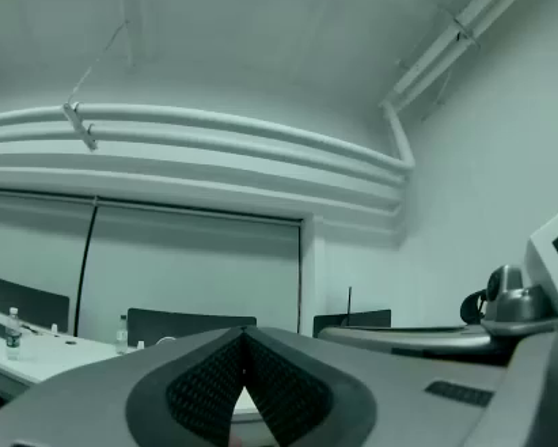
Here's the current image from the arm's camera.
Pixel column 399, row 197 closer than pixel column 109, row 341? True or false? false
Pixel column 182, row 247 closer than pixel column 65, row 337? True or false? false
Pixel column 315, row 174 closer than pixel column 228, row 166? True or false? false
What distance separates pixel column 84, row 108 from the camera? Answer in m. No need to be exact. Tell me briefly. Pixel column 84, row 108 is at a depth of 0.7m.
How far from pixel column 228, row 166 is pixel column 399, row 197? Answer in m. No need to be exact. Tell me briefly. A string stretched from pixel column 399, row 197 to pixel column 228, row 166 would measure 1.7m.
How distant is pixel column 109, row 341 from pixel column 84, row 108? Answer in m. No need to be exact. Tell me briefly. The vector from pixel column 84, row 108 to pixel column 109, row 341 has a length of 1.6m.
